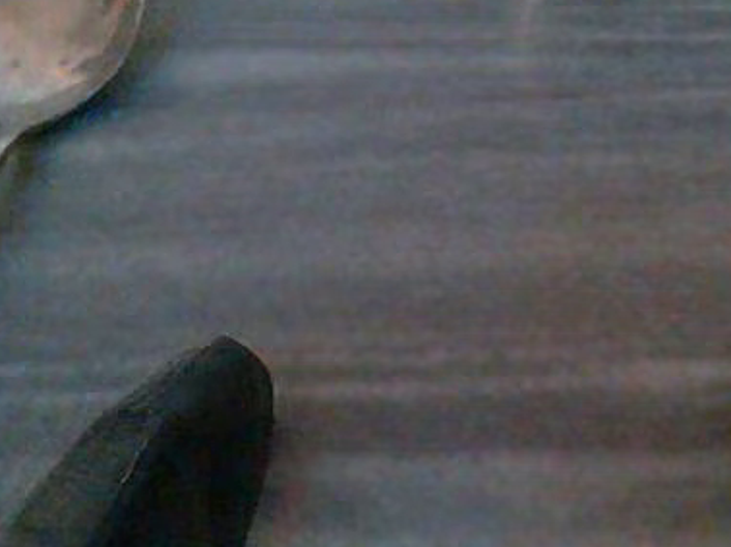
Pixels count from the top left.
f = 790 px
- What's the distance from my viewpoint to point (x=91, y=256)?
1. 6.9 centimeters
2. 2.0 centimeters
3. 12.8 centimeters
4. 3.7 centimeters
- 3
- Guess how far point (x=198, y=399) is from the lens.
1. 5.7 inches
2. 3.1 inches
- 2
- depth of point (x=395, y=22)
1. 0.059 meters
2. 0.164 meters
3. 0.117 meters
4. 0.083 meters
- 2
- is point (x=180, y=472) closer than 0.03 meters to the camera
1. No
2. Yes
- 1
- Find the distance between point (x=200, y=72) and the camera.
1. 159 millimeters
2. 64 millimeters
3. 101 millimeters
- 1
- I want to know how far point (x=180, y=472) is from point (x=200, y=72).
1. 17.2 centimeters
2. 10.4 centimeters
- 2
